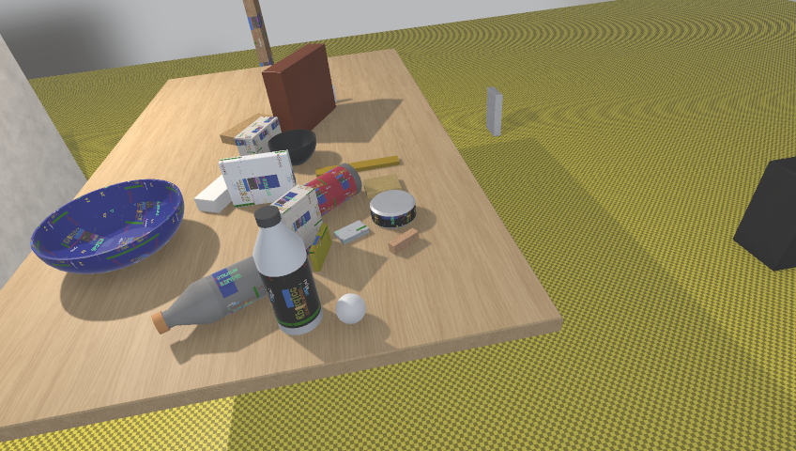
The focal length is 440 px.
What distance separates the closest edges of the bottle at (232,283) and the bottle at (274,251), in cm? 2
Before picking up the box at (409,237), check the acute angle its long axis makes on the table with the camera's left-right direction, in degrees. 41
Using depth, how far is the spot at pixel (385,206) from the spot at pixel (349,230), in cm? 8
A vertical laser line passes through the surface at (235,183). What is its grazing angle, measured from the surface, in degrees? 0
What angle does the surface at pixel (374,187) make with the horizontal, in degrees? 2
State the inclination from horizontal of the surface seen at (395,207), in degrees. 1
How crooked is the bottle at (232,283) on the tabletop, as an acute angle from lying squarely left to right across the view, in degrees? 35
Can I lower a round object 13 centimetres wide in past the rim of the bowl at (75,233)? yes
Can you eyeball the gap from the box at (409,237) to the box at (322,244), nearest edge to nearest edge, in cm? 11
